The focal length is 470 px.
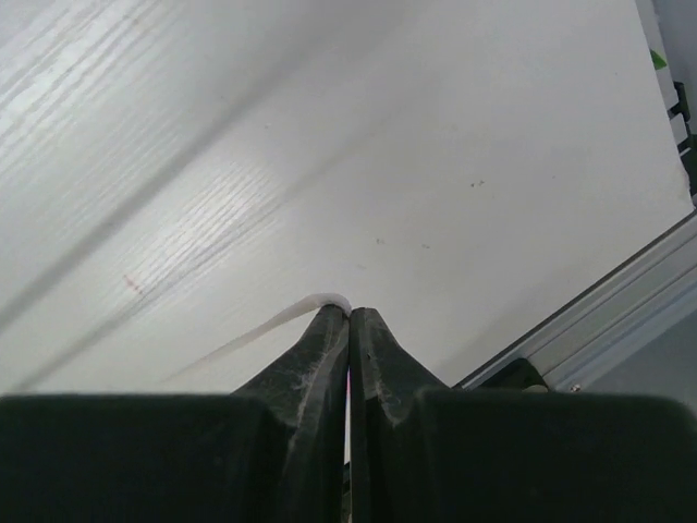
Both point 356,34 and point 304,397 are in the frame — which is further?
point 356,34

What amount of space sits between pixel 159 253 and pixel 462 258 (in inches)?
6.93

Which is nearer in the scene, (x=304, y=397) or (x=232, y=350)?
(x=304, y=397)

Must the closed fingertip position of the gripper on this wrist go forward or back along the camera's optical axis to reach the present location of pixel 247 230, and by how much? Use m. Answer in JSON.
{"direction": "forward", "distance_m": 0.100}

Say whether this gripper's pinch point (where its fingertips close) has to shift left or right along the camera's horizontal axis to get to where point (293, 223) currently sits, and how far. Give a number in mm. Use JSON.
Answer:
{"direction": "left", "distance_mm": 30}

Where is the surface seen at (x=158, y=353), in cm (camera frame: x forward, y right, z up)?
(27.0, -10.9, -5.3)

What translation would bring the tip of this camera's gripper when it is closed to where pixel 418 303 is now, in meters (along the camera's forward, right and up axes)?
(0.152, 0.045, -0.009)

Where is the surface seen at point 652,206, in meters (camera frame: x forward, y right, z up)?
(0.315, 0.208, 0.038)

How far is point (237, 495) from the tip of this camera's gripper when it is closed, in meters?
0.111

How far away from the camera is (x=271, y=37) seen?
0.210 metres

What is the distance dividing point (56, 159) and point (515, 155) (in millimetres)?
235

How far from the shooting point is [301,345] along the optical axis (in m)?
0.110

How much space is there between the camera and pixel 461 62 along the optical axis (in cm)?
23.6

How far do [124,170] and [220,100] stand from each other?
0.056 meters

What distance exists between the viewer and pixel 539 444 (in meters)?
0.032

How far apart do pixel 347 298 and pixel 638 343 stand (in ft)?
0.856

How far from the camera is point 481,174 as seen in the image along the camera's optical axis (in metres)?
0.269

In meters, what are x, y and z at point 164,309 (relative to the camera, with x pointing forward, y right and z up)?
(0.259, -0.100, -0.027)

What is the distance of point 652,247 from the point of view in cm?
33.3

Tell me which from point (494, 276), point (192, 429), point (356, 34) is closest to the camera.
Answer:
point (192, 429)

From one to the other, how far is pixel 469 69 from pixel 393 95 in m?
0.043

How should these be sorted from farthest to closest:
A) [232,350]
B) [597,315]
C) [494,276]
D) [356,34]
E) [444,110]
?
[597,315]
[494,276]
[232,350]
[444,110]
[356,34]

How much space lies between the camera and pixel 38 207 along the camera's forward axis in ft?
0.717

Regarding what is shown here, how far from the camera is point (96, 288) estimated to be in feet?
0.798

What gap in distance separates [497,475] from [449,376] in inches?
12.78

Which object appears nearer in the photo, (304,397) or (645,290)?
(304,397)

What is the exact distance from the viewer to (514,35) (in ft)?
0.776
